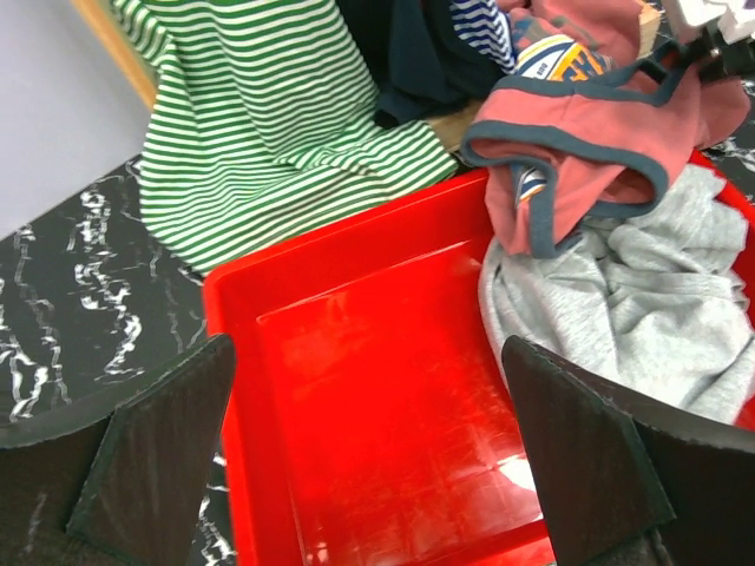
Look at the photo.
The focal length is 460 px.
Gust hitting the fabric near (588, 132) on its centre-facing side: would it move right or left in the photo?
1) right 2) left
1
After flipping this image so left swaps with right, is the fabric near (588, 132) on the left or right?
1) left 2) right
1
